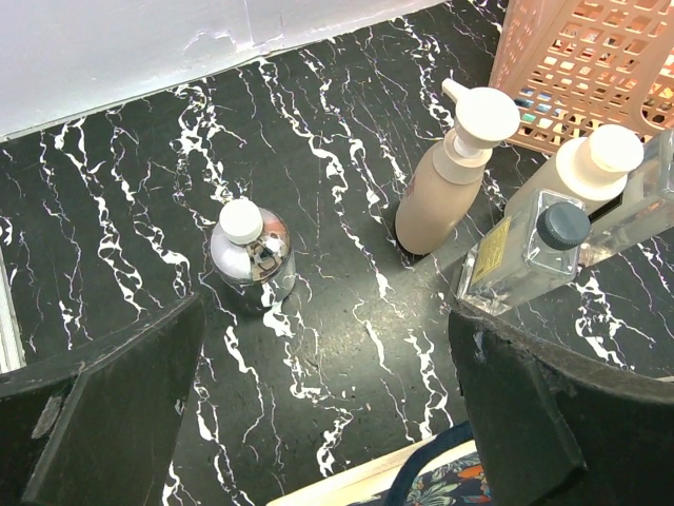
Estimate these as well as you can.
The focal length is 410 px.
Q1. For the next grasp on the silver bottle at pixel 251,253, shift left or shift right?
A1. Left

Q2. How much more must the gripper move forward for its fingers to be level with the cream cap at pixel 488,116?
A2. Approximately 7.6 inches

Q3. how far left-right is the cream cap at pixel 488,116 relative to the hand
A3. Right by 4.6 inches

Q4. Looking at the image, is the dark cap at pixel 563,226 situated on the gripper's left or right?
A4. Right

Q5. In this image, how far are the gripper's fingertips from the white cap at pixel 590,169?
A5. Approximately 13.2 inches

Q6. Approach-axis distance from fingertips to the dark cap at pixel 563,226, please.
A6. Approximately 5.3 inches

